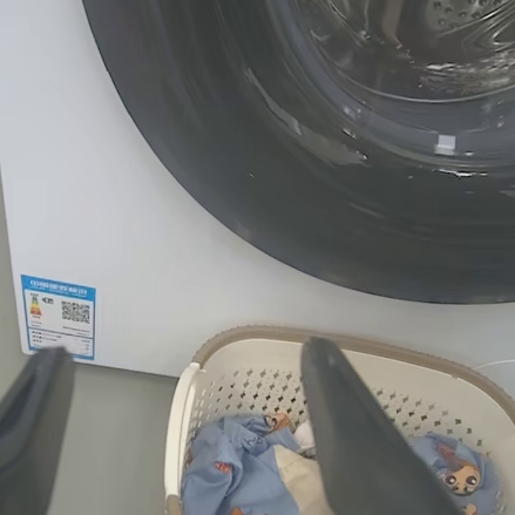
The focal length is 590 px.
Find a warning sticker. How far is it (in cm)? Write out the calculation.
Location: (55, 302)
Edge pixels: (24, 312), (93, 323)
Size in the image = sqrt((93 - 24)**2 + (323 - 312)**2) = 70 px
Physical size ~ 6.3 cm
Distance = focal length * physical size / size in the image = 590 * 6.3 / 70 = 53.1 cm
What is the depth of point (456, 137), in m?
0.407
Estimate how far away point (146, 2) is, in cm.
31.7
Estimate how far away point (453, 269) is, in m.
0.407
